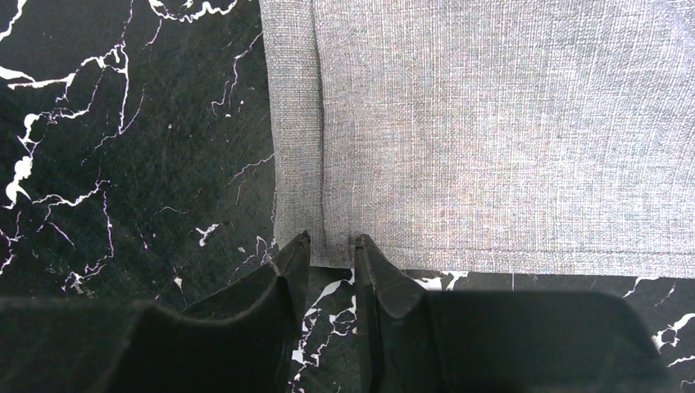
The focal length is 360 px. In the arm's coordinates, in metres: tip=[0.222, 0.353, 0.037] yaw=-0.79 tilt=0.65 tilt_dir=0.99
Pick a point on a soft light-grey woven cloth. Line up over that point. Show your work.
Soft light-grey woven cloth: pixel (483, 119)
Where the gripper would land: (332, 236)
Gap right in the picture ≈ 0.061 m
Gap up in the picture ≈ 0.050 m
Picture right, in the arm's axes = (cos(yaw), sin(yaw)) = (cos(-0.79), sin(-0.79)) = (0.704, -0.710)
Picture up, in the arm's axes = (-sin(yaw), cos(yaw)) = (0.710, 0.704)
Move = gap right · picture right + gap up · picture up = 0.061 · (0.704, -0.710) + 0.050 · (0.710, 0.704) = (0.078, -0.008) m
Target = tip + move = (0.222, 0.353) + (0.078, -0.008) = (0.300, 0.345) m
Length of the move = √(0.078² + (-0.008)²) = 0.078 m
Lined up to begin with (within 0.02 m)? 0.078 ≥ 0.02, so no
